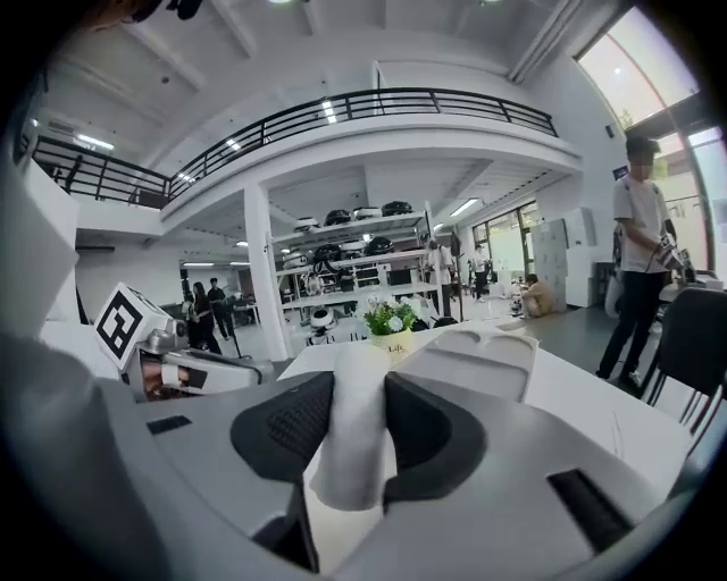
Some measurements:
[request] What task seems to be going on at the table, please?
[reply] A gripper appears to be holding a pale, rounded object above a white table.
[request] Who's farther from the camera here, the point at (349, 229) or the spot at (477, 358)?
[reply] the point at (349, 229)
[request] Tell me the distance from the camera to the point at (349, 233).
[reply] 2.15 meters
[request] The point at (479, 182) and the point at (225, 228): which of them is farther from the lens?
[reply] the point at (225, 228)
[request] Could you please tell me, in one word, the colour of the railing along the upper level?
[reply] Black
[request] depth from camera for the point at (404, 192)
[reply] 3.16 meters
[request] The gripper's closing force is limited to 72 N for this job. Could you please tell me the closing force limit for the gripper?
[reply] 72 N
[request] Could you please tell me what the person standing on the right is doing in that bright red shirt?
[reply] The shirt is white, not red.
